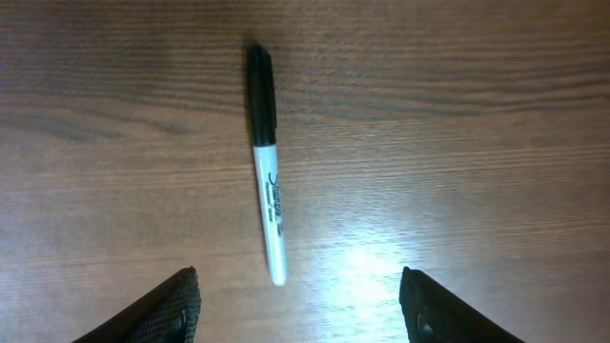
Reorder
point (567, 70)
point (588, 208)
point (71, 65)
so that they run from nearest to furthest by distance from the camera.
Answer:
1. point (71, 65)
2. point (567, 70)
3. point (588, 208)

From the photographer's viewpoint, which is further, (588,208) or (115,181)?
(588,208)

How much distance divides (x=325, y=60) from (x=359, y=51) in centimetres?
1.9

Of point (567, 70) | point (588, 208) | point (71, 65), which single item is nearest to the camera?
point (71, 65)

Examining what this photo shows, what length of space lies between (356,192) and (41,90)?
177mm

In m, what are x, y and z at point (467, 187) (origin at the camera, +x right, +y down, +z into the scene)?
(0.104, 0.010, 0.194)

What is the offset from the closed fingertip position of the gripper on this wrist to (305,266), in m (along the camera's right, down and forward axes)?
(0.002, 0.026, 0.100)

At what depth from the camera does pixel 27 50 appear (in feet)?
0.495

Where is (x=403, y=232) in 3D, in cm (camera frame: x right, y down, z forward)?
(6.5, 4.0, 19.7)

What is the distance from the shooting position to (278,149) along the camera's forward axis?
0.175m

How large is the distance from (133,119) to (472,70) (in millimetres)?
190

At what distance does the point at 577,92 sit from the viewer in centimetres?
18.6

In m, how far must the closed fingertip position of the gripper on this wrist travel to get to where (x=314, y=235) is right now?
0.096

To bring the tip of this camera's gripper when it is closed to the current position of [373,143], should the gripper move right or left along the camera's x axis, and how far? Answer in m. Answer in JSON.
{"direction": "right", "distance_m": 0.041}

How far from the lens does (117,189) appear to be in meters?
0.172

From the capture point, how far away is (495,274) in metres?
0.212

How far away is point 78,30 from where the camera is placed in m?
0.151

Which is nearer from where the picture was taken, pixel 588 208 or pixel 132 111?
pixel 132 111

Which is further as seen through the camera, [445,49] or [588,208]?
[588,208]

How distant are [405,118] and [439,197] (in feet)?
0.183

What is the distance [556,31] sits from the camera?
0.176 meters

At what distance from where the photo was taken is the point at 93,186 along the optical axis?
0.170 metres

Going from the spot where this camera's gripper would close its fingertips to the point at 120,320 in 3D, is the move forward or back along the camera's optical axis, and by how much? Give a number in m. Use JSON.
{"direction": "back", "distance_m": 0.033}

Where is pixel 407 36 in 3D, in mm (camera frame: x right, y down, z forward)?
(57, -73, 168)

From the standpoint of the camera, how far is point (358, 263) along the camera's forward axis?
199 mm

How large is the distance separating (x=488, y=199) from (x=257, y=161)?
148 mm

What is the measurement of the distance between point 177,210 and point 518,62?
215 millimetres
